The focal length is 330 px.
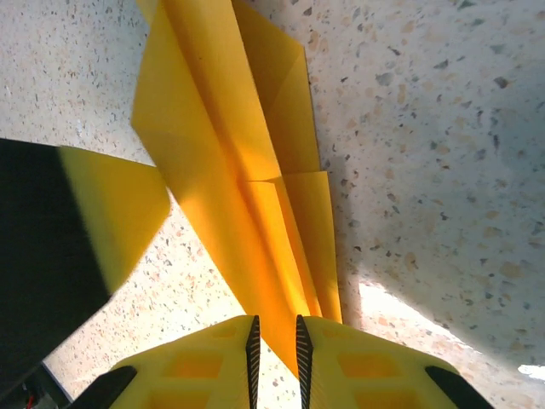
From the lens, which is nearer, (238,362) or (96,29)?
(238,362)

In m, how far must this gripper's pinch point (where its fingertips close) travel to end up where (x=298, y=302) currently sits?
0.023

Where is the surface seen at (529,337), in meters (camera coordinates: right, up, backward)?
(0.064, -0.033, -0.083)

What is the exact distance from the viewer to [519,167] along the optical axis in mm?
77

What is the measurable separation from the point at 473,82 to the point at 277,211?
0.062 m

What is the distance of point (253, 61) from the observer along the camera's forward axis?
0.366 ft

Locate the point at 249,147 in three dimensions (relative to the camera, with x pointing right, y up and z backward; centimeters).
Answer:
(-0.8, 1.9, -10.4)

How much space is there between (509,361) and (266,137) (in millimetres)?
89

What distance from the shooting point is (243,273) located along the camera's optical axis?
0.382 feet

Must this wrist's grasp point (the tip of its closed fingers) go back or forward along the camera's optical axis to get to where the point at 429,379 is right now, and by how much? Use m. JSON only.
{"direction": "back", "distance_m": 0.035}

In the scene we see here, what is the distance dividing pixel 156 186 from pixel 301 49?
0.202 feet

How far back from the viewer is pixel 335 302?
0.112 metres

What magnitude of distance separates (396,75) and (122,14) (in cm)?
13.7

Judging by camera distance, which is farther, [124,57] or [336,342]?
[124,57]

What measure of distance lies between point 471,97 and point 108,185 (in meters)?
0.090

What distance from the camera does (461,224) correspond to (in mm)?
87

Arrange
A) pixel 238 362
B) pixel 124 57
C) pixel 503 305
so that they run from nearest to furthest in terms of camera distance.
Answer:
pixel 238 362 < pixel 503 305 < pixel 124 57

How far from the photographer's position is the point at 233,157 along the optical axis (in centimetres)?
11.0

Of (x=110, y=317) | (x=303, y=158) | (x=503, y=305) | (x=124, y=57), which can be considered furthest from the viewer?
(x=110, y=317)

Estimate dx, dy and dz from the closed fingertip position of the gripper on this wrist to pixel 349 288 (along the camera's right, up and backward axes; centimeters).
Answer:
(2.4, 0.8, -1.9)

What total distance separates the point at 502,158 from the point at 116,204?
0.094 m

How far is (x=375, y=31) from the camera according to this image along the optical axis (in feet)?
0.295

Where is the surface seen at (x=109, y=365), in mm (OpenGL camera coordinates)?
(-130, -125, -261)

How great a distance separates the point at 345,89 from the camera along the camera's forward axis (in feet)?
0.323

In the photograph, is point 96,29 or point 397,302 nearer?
point 397,302

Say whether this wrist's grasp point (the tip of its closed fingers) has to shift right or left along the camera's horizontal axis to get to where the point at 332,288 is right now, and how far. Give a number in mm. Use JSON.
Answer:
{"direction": "right", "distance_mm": 18}

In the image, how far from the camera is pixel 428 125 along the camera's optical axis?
0.087 metres
